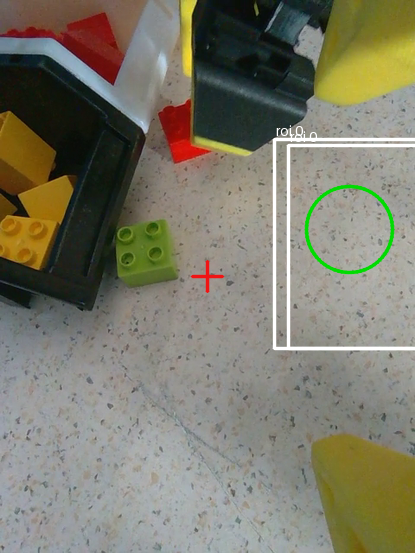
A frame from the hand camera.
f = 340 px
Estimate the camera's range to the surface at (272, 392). Close to 175 millimeters.
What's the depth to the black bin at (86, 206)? Roughly 183 millimeters.
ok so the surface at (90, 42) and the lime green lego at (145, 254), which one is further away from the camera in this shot The surface at (90, 42) lies farther out.
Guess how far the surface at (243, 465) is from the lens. The surface at (243, 465) sits about 164 millimeters away.
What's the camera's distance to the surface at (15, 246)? 177 millimeters.
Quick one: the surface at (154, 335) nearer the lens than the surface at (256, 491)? nope
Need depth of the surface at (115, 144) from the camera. Around 200 millimeters.
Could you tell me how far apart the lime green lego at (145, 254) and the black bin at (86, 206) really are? Approximately 41 millimeters.
